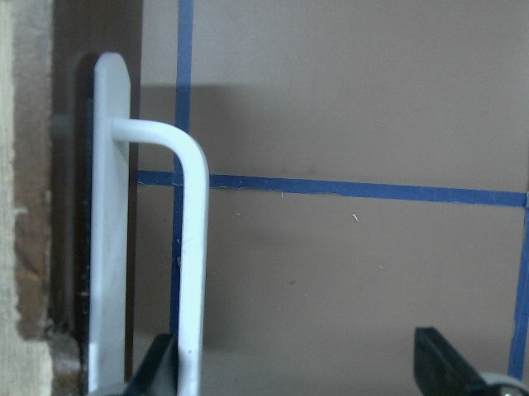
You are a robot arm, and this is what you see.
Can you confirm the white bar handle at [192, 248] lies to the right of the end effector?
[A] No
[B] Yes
A
